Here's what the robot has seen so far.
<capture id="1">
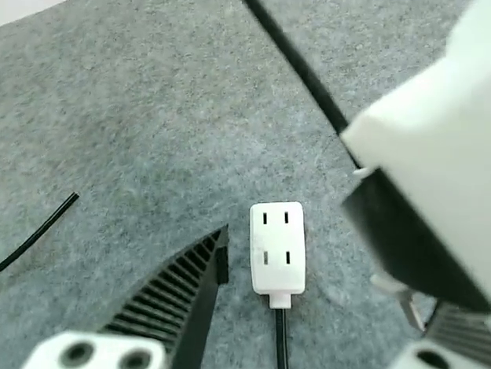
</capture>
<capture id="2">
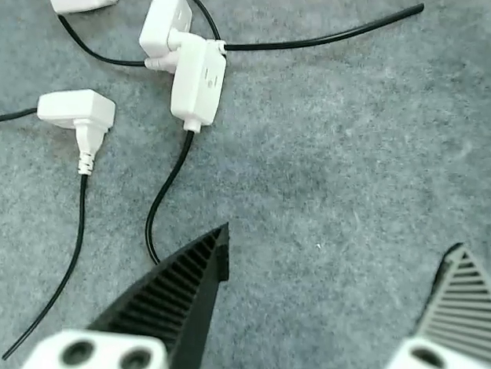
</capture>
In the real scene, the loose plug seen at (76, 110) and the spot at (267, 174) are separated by 14 cm, point to point.
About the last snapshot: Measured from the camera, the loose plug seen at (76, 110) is 24 cm away.
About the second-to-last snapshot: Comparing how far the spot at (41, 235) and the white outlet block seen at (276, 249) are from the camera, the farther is the spot at (41, 235).
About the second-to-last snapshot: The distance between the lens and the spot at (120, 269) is 22 cm.
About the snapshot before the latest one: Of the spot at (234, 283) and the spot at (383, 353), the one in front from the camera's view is the spot at (383, 353).
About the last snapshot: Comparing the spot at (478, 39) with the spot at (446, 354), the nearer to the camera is the spot at (446, 354).
